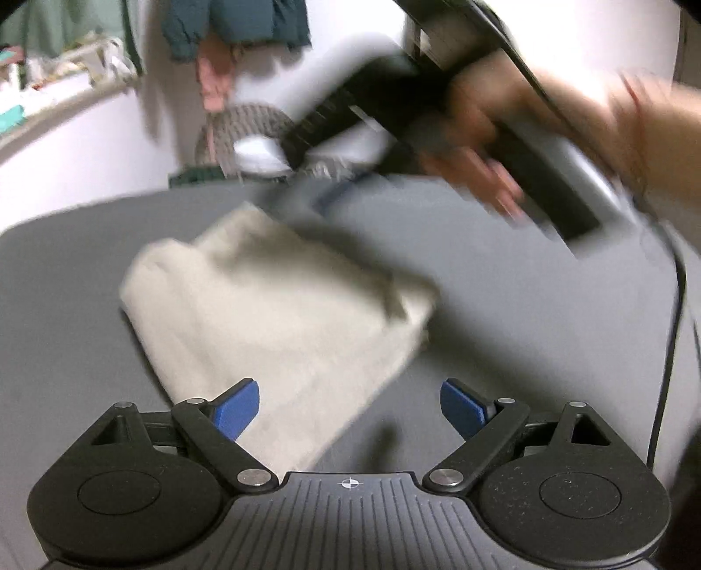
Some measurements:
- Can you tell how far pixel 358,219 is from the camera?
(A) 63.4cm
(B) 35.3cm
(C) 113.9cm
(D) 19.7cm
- B
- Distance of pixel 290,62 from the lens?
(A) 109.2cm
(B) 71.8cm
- A
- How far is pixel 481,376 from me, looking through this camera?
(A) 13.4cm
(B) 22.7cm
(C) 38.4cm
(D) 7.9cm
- B
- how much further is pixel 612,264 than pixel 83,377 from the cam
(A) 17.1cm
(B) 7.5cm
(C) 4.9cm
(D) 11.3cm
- A
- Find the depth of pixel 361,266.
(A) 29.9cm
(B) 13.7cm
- A
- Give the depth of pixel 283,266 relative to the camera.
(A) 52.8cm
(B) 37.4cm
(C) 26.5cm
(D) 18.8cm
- C
